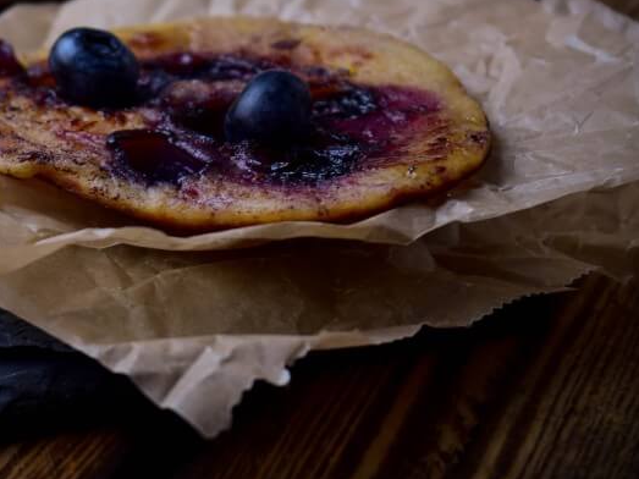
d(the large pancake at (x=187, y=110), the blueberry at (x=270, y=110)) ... 2.4 cm.
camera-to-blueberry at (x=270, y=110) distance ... 31.4 cm.
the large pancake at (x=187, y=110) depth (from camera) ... 33.3 cm.
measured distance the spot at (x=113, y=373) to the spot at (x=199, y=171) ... 4.2 cm.
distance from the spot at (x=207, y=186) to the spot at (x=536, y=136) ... 6.6 cm.
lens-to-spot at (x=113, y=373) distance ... 29.2 cm.
